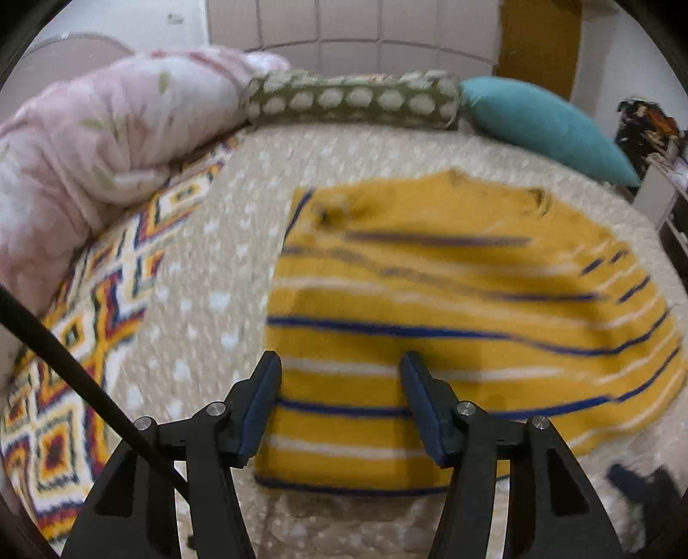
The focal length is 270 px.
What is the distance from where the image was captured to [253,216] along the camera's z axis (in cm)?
23.6

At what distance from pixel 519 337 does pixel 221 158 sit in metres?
0.447

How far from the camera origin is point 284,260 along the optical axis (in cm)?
14.9

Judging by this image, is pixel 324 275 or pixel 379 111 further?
pixel 379 111

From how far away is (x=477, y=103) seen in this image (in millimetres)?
310

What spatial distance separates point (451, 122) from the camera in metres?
0.368

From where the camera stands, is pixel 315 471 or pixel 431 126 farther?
pixel 431 126

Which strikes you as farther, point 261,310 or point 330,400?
point 261,310

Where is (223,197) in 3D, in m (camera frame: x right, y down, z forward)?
(-0.133, -0.103, 0.265)

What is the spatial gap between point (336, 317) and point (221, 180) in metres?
0.271

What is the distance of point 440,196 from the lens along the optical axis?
231 mm

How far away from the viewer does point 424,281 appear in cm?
14.6

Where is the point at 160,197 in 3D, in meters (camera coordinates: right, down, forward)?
(-0.257, -0.130, 0.294)

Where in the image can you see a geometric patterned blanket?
(85, 352)

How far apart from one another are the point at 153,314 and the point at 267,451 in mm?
142

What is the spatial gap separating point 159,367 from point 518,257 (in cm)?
24.4

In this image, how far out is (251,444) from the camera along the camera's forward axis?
2.72 inches

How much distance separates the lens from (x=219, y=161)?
0.350 metres
